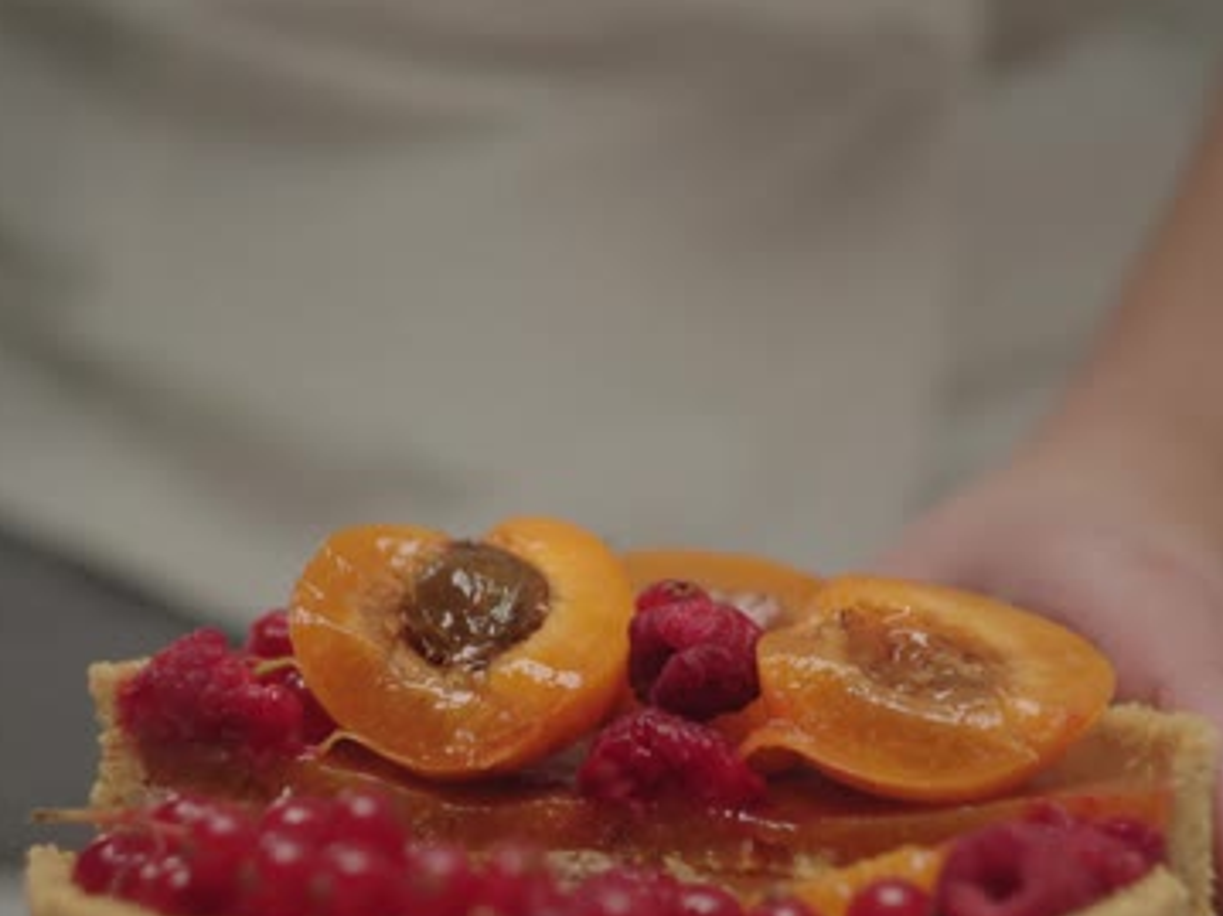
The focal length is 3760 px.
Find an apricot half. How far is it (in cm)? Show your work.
Position in the image: (924, 689)
Endpoints: (761, 686), (1112, 696)
Span in pixels = √((1112 - 761)² + (696 - 686)²) = 351 px
True span ≈ 4.5 cm
Distance = focal length × true span / span in pixels = 3760 × 4.5 / 351 = 48.2 cm
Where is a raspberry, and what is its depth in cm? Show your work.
Position in the image: (209, 699)
Endpoints: (127, 682), (301, 723)
Span in pixels = √((301 - 127)² + (723 - 682)²) = 179 px
True span ≈ 2.3 cm
Distance = focal length × true span / span in pixels = 3760 × 2.3 / 179 = 48.3 cm
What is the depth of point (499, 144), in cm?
70.3
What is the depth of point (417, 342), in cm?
70.9
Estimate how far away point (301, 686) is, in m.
0.498
